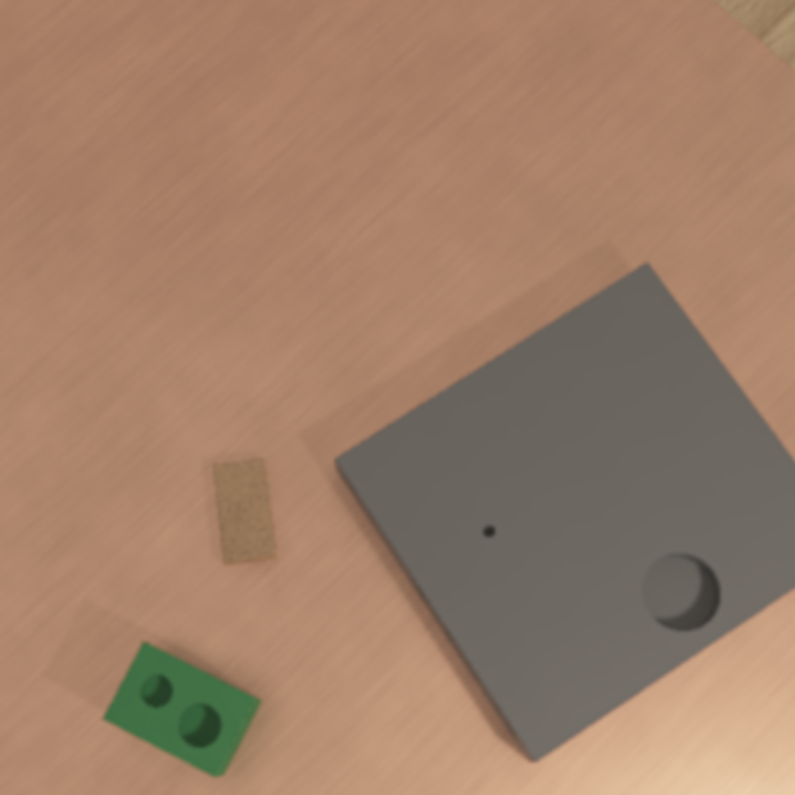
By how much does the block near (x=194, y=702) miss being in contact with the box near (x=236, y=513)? 2.2 inches
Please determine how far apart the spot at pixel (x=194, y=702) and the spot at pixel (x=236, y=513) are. 4.3 inches
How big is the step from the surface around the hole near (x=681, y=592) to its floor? 0.5 inches
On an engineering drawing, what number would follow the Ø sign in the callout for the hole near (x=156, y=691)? 0.7 inches
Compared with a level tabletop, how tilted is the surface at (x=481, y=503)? 0 degrees
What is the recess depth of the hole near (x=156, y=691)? 0.4 inches
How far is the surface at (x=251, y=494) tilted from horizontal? 0 degrees
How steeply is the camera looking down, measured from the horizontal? 73 degrees
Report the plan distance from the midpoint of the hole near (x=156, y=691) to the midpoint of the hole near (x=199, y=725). 1.1 inches
